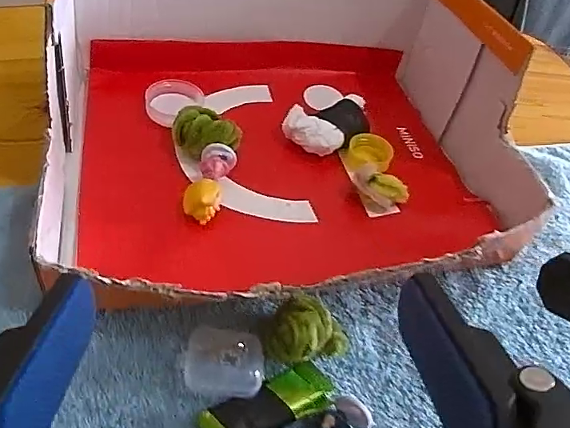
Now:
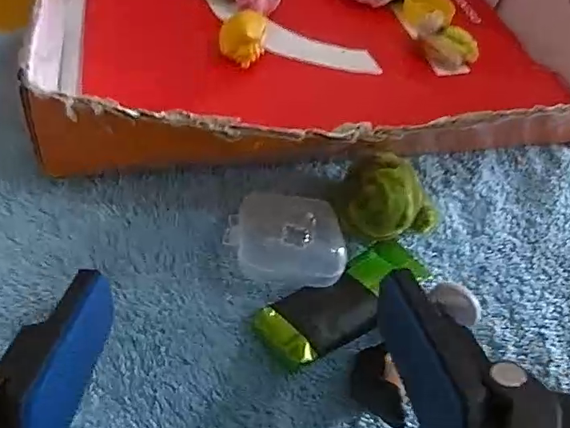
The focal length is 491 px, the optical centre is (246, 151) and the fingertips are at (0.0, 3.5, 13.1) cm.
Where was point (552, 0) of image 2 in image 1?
[484, 135]
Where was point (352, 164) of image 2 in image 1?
[278, 305]
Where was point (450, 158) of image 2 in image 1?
[371, 290]
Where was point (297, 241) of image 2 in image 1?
[231, 363]
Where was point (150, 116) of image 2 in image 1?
[119, 284]
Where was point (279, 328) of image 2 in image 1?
[212, 425]
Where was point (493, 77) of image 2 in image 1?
[420, 215]
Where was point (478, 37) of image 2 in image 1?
[411, 178]
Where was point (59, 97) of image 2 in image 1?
[57, 267]
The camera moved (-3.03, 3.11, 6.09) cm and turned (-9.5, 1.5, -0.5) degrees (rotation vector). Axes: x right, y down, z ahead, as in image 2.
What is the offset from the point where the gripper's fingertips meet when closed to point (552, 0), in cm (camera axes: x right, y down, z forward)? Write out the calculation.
Match in image 1: (484, 135)
Lens distortion: too large to triangulate
Depth by eye ≈ 24.9 cm
Right of the camera ≈ 18.8 cm
Down from the camera ≈ -9.3 cm
From the fingertips = (right, down, depth) - fingertips = (18.8, -9.3, 24.9) - (0.0, 3.5, 13.1) = (18.8, -12.8, 11.8) cm
Would the fingertips close on that exact spot? no
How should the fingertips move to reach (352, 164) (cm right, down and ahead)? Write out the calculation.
Match in image 1: (278, 305)
Lens distortion: small
Corrected for the turn = (278, 305) rotated by (9.5, -1.5, 0.5) degrees = (263, 219)
Parallax in x = 263 - 352 = -89 px
Pixels from centre = 263 - 246 = 17 px
Depth = (focal length · move right - pixels from centre · move ahead) / parallax = (491 · (-3.03) - 17 · 6.09) / (-89) = (-1487.73 - 103.53) / (-89) = -1591.26 / (-89) = 17.9 cm
Right of the camera = (x - centre x) · depth / focal length = (352 - 246) · 17.9 / 491 = 3.9 cm
Down from the camera = (y - centre y) · depth / focal length = (164 - 151) · 17.9 / 491 = 0.5 cm
From the fingertips = (right, down, depth) - fingertips = (3.9, 0.5, 17.9) - (0.0, 3.5, 13.1) = (3.9, -3.0, 4.8) cm
Would the fingertips close on that exact spot? no
